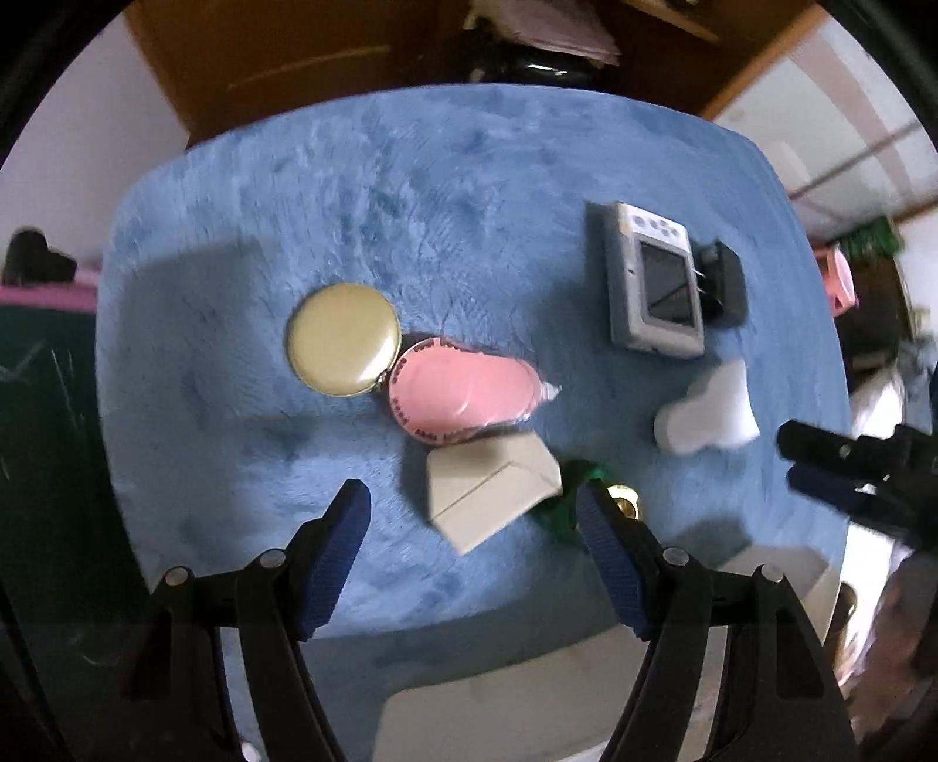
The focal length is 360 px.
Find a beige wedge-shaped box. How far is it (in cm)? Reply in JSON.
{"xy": [490, 496], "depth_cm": 14.6}
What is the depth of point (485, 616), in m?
0.16
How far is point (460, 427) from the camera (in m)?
0.15
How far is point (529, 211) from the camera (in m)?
0.18
